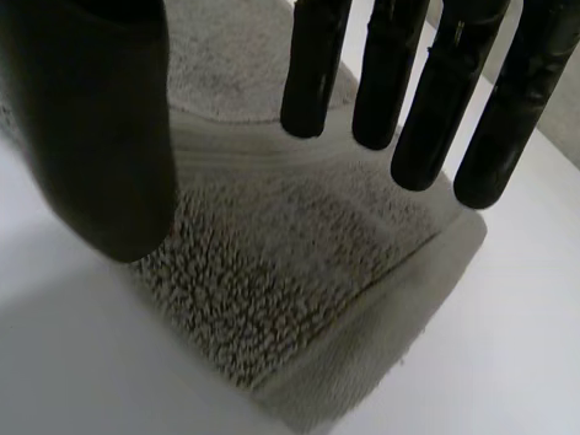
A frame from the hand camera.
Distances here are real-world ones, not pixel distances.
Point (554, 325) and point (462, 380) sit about 12.3 centimetres from each other.
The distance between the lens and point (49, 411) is 18.1 centimetres.
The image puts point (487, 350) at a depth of 30.2 centimetres.
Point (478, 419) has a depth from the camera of 26.8 centimetres.
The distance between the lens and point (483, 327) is 31.2 centimetres.
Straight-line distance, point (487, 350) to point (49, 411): 24.7 centimetres.
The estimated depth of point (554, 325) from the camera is 35.2 centimetres.
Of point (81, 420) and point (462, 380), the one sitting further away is point (462, 380).
